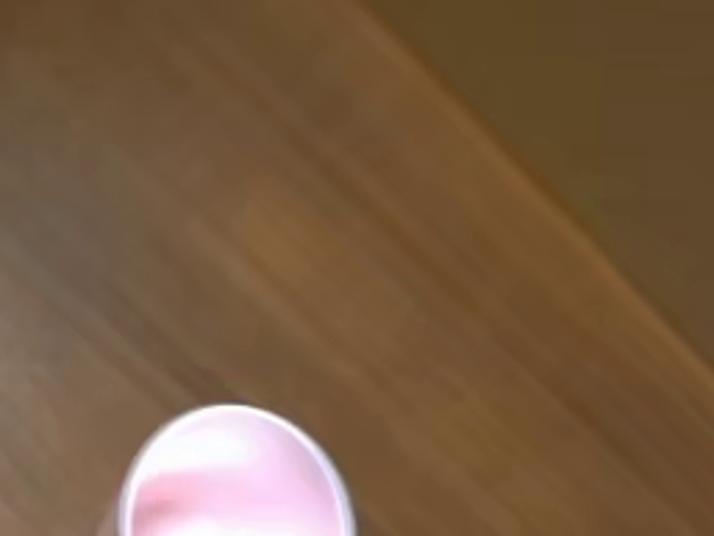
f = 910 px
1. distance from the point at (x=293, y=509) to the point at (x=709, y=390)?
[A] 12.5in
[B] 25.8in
A
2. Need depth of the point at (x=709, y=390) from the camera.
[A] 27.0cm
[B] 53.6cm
B
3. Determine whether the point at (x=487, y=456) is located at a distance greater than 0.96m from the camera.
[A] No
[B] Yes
A
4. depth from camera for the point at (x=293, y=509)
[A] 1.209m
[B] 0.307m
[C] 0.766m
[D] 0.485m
B
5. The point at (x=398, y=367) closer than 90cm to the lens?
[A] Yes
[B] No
A
